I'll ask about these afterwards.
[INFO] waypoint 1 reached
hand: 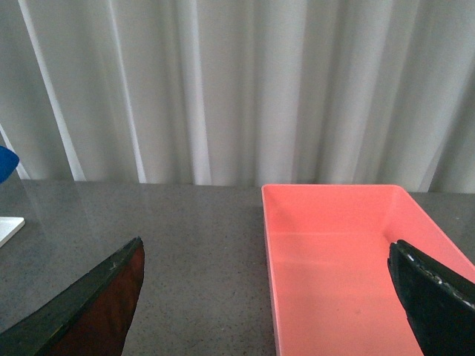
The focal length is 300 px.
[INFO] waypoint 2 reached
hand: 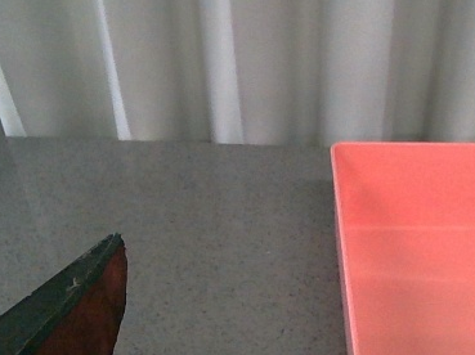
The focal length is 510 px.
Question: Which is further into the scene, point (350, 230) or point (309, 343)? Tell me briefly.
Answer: I think point (350, 230).

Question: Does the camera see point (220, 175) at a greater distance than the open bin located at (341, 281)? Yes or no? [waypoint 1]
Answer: yes

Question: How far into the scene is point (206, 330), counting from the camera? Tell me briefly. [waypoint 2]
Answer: Its depth is about 45.3 centimeters.

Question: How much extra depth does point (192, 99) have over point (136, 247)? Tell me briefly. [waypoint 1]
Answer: Point (192, 99) sits 52.2 centimeters further back.

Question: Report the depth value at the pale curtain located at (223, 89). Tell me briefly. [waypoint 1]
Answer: The pale curtain located at (223, 89) sits about 60.1 centimeters away.

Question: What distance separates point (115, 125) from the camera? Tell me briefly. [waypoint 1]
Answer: Point (115, 125) sits about 69.0 centimeters away.

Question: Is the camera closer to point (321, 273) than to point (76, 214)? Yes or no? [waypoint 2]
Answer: yes

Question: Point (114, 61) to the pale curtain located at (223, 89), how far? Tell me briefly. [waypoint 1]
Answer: About 22.6 centimeters, straight-line.

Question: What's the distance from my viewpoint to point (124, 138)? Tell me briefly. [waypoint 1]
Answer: I'd say 69.9 centimeters.

